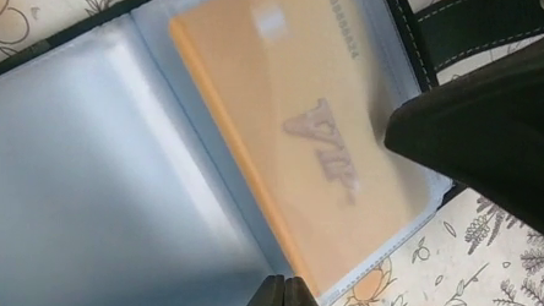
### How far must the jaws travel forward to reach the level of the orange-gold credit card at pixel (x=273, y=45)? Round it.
about 0.04 m

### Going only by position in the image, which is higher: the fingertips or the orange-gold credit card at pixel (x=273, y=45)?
the orange-gold credit card at pixel (x=273, y=45)

